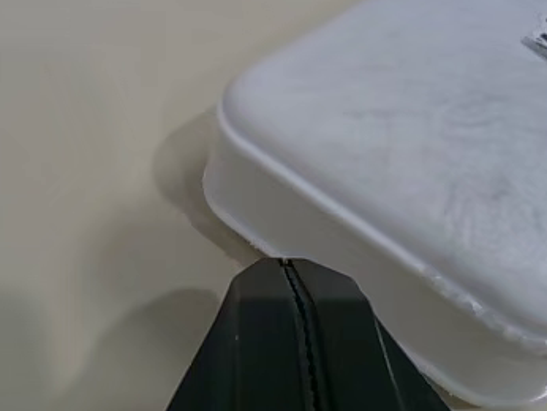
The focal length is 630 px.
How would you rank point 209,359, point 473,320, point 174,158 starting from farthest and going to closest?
point 174,158, point 473,320, point 209,359

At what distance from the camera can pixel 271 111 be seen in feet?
0.37

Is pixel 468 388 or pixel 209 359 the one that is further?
pixel 468 388

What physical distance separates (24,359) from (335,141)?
6.6cm

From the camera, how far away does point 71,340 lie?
0.354 ft

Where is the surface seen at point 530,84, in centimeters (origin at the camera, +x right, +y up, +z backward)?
(5.3, 2.5, -13.2)

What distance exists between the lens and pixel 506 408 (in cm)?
10.9

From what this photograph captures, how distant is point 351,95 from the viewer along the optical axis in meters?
0.12

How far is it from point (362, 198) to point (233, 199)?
29 millimetres

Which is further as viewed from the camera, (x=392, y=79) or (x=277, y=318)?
(x=392, y=79)

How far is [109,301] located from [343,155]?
0.05m

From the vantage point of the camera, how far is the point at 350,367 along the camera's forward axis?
2.57 inches

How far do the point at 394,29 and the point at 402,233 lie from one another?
57 mm

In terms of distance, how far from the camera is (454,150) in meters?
0.11

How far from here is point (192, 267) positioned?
0.12 meters

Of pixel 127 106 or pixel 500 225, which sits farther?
pixel 127 106

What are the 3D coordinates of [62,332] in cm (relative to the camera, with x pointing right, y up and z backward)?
(-3.8, -2.3, -10.9)

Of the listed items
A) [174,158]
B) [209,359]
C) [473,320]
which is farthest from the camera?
[174,158]

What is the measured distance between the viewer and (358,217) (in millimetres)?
104

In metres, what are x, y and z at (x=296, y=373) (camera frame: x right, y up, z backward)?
(0.002, -0.017, -0.064)

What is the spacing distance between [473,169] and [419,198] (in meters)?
0.01

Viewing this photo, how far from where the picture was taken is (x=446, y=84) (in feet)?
0.42

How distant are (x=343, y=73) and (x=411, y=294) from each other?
0.05 metres
